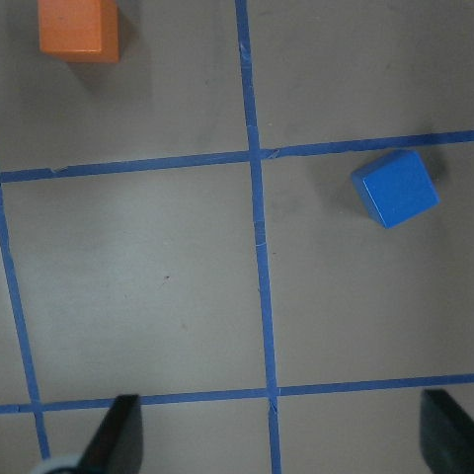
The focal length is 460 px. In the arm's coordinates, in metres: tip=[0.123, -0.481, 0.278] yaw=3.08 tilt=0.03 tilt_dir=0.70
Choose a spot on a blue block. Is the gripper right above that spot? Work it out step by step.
Blue block: pixel (394, 187)
Going straight down, the gripper lands at: (264, 258)
Offset right in the image ≈ 0.106 m
Offset up in the image ≈ 0.067 m
Image right, in the arm's axes = (cos(yaw), sin(yaw)) = (cos(3.08), sin(3.08)) = (-0.998, 0.062)
Image up, in the arm's axes = (-sin(yaw), cos(yaw)) = (-0.062, -0.998)
Move = offset right * image right + offset up * image up = 0.106 * (-0.998, 0.062) + 0.067 * (-0.062, -0.998) = (-0.110, -0.060) m
New position = tip + move = (0.123, -0.481) + (-0.110, -0.060) = (0.013, -0.541) m
Length of the move = sqrt((-0.110)^2 + (-0.060)^2) = 0.125 m
Lined up (within 0.02 m)? 0.125 >= 0.02, so no
